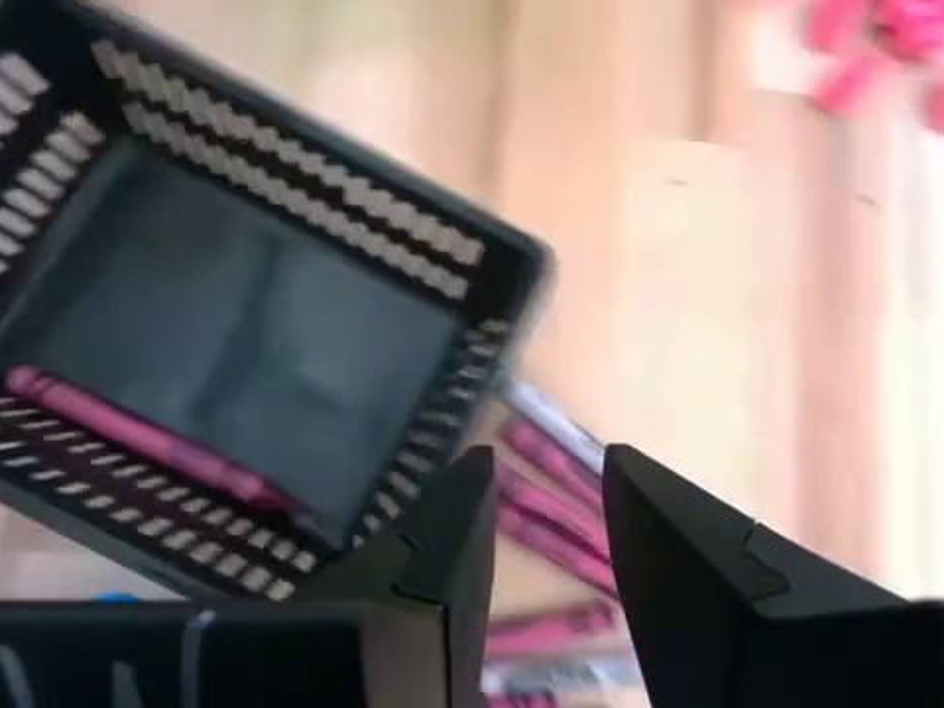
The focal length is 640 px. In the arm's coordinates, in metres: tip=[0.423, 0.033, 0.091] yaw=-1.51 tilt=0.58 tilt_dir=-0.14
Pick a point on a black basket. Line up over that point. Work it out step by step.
Black basket: pixel (109, 197)
Where the gripper would land: (493, 479)
Gap right in the picture ~ -0.124 m
Gap up in the picture ~ 0.087 m
Picture right, in the arm's axes = (cos(yaw), sin(yaw)) = (cos(-1.51), sin(-1.51)) = (0.061, -0.998)
Picture up, in the arm's axes = (-sin(yaw), cos(yaw)) = (0.998, 0.061)
Move = gap right * picture right + gap up * picture up = -0.124 * (0.061, -0.998) + 0.087 * (0.998, 0.061) = (0.079, 0.129) m
Target = tip + move = (0.423, 0.033) + (0.079, 0.129) = (0.502, 0.162) m
Distance to move = sqrt(0.079**2 + 0.129**2) = 0.151 m
Lined up to begin with (within 0.02 m)? 0.151 >= 0.02, so no
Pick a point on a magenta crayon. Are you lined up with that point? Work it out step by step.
Magenta crayon: pixel (30, 382)
Where the gripper would land: (493, 479)
Gap right in the picture ~ -0.138 m
Gap up in the picture ~ 0.026 m
Picture right, in the arm's axes = (cos(yaw), sin(yaw)) = (cos(-1.51), sin(-1.51)) = (0.061, -0.998)
Picture up, in the arm's axes = (-sin(yaw), cos(yaw)) = (0.998, 0.061)
Move = gap right * picture right + gap up * picture up = -0.138 * (0.061, -0.998) + 0.026 * (0.998, 0.061) = (0.018, 0.139) m
Target = tip + move = (0.423, 0.033) + (0.018, 0.139) = (0.441, 0.172) m
Distance to move = sqrt(0.018**2 + 0.139**2) = 0.140 m
Lined up (within 0.02 m)? 0.140 >= 0.02, so no
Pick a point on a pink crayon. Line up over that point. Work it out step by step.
Pink crayon: pixel (520, 528)
Where the gripper would land: (493, 479)
Gap right in the picture ~ 0.008 m
Gap up in the picture ~ -0.016 m
Picture right, in the arm's axes = (cos(yaw), sin(yaw)) = (cos(-1.51), sin(-1.51)) = (0.061, -0.998)
Picture up, in the arm's axes = (-sin(yaw), cos(yaw)) = (0.998, 0.061)
Move = gap right * picture right + gap up * picture up = 0.008 * (0.061, -0.998) + (-0.016) * (0.998, 0.061) = (-0.015, -0.009) m
Target = tip + move = (0.423, 0.033) + (-0.015, -0.009) = (0.408, 0.024) m
Distance to move = sqrt((-0.015)**2 + (-0.009)**2) = 0.017 m
Lined up to begin with (within 0.02 m)? 0.017 < 0.02, so yes
